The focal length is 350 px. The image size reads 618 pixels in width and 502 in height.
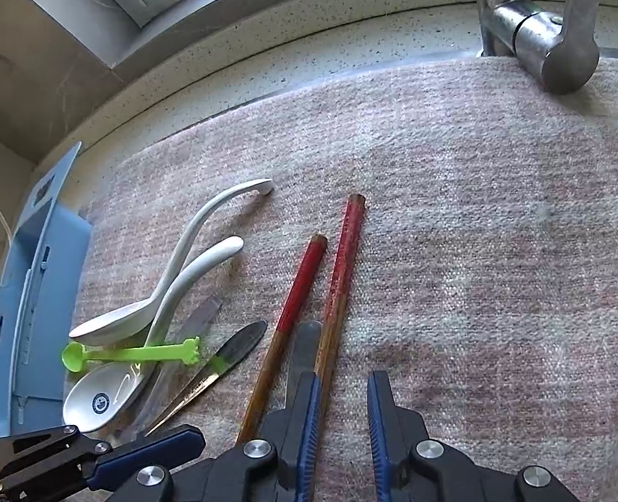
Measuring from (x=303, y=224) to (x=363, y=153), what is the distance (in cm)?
4.8

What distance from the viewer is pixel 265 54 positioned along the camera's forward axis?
352 mm

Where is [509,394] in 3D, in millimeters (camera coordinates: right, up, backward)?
(72, -50, -103)

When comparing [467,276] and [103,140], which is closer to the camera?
[467,276]

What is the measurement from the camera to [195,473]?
0.070 metres

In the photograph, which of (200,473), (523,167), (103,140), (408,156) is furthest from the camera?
(103,140)

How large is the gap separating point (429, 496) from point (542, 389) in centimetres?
6.9

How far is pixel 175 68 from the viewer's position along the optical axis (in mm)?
375

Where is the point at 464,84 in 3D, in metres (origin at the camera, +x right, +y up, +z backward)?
(0.084, 0.096, -0.166)

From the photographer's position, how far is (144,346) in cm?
18.4

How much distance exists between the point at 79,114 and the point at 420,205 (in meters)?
0.562

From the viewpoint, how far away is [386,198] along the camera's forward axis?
15.8 centimetres

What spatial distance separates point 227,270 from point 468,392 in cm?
13.4

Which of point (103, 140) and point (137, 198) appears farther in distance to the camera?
point (103, 140)

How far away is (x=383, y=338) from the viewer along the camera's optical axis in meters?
0.133

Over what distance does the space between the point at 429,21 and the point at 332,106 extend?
0.579 feet

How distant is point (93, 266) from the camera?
0.263 m

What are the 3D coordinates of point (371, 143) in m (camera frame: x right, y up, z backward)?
(0.031, 0.056, -0.173)

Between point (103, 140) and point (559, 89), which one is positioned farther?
point (103, 140)

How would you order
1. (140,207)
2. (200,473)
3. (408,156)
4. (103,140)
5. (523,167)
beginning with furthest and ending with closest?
(103,140), (140,207), (408,156), (523,167), (200,473)

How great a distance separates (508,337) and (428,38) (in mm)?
267

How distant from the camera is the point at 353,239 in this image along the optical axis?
0.506 ft

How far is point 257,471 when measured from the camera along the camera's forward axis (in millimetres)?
68
